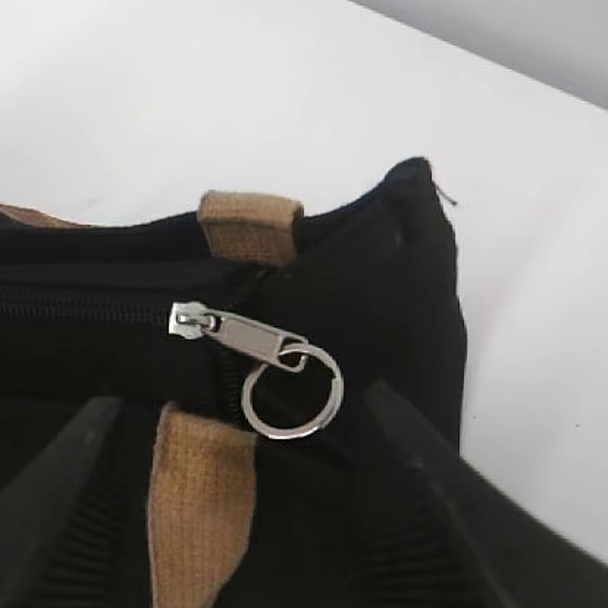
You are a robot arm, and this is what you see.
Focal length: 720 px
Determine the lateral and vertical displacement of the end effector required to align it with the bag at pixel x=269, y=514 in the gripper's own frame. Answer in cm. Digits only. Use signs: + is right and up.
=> 0.7, -4.6
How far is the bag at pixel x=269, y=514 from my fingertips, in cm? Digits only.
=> 6.0
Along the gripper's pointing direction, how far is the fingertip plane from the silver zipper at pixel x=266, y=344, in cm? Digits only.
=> 5.3
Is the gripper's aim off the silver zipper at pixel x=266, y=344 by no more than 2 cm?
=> yes
